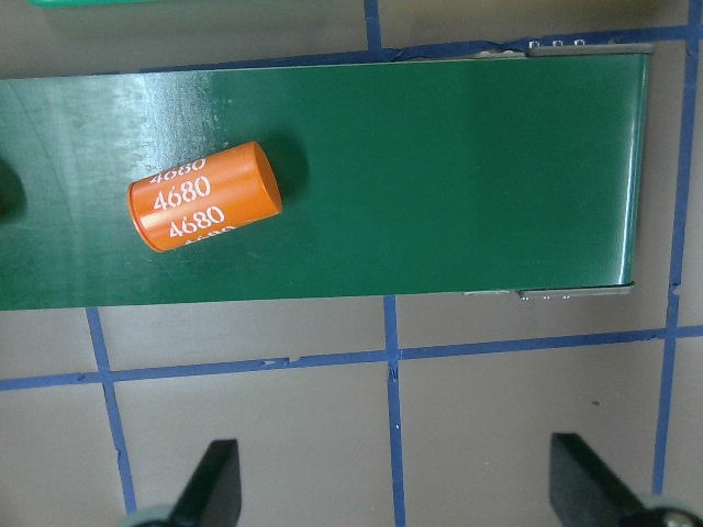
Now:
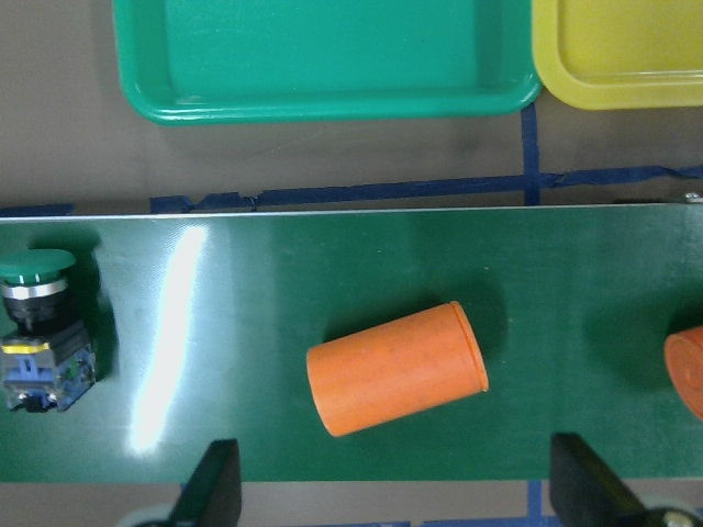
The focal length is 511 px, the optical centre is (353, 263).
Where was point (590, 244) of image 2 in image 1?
[397, 96]
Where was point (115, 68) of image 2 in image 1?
out of view
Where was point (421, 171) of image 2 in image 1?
[278, 48]
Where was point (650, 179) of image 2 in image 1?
[478, 52]
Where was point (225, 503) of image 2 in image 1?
on the gripper
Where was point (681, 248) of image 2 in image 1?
[473, 98]
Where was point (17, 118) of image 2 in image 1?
out of view
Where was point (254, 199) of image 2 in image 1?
hidden
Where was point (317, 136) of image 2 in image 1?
[185, 17]
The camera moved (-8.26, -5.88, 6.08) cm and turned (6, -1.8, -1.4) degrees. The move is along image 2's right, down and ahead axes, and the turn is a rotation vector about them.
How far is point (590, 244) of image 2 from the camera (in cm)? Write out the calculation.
Same point in image 1: (397, 96)
Lens distortion: small
Without the rotation = (397, 96) rotated by (-6, 1.8, 1.4) degrees = (415, 154)
Parallax in x = 415 − 590 = -175 px
Pixels from centre = 415 − 353 = 62 px
Depth = (focal length × move right − pixels from centre × move ahead) ÷ parallax = (511 × (-8.26) − 62 × 6.08) ÷ (-175) = (-4220.86 − 376.96) ÷ (-175) = -4597.82 ÷ (-175) = 26.3 cm
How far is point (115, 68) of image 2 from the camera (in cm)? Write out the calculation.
Same point in image 1: out of view, so can't triangulate
Depth by eye ≈ 32.3 cm
